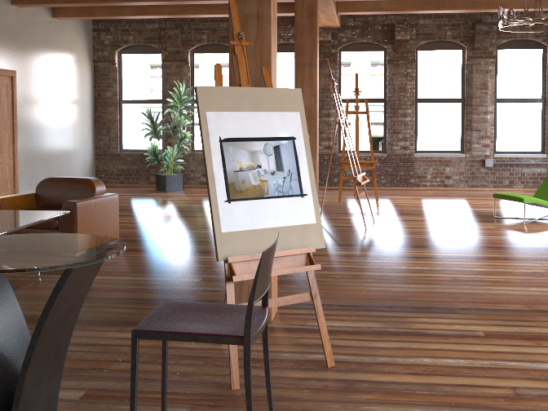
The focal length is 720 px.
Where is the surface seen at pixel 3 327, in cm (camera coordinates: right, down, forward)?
(-100, 45, 272)

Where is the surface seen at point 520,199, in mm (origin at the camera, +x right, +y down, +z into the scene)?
(3193, -81, 9344)

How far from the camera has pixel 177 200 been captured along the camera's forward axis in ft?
39.9

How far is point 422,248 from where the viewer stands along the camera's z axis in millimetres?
7706

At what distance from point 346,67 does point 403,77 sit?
113 cm

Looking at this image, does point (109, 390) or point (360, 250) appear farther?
point (360, 250)

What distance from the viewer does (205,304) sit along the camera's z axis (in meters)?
2.65

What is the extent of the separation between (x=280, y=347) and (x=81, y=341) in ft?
4.11

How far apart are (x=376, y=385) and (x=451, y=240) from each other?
15.3ft

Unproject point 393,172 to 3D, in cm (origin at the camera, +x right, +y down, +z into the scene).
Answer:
(230, -64, 1388)

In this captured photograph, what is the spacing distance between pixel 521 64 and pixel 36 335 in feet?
41.7

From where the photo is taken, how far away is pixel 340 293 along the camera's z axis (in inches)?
228

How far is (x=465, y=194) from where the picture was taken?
1296cm

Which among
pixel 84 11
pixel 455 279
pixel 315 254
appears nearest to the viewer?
pixel 455 279

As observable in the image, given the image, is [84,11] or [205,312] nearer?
[205,312]

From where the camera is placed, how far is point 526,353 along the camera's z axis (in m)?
4.32

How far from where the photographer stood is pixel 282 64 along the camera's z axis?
46.2 feet

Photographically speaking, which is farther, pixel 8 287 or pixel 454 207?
pixel 454 207

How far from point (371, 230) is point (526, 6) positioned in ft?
10.6

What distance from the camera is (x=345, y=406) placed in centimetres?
355

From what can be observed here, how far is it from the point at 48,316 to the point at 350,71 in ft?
39.6

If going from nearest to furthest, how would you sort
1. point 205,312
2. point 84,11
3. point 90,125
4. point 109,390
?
point 205,312 < point 109,390 < point 84,11 < point 90,125

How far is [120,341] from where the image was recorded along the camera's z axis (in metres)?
4.58
